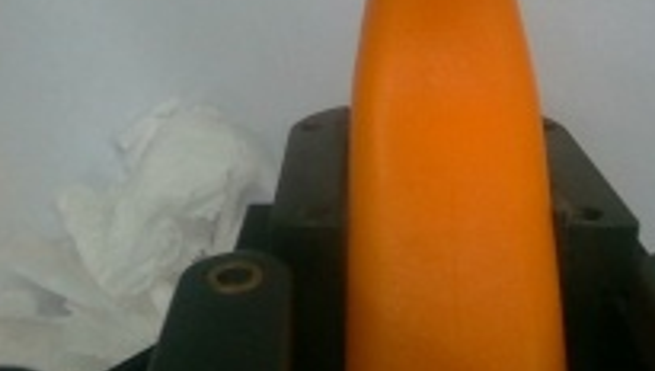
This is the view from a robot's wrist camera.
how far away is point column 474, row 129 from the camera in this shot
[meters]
0.080 m
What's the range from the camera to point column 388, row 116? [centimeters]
8.3 cm
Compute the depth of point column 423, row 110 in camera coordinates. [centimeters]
8.2 cm
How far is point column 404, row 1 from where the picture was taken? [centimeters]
9.0 cm
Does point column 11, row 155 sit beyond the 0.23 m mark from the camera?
no
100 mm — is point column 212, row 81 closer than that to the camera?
no
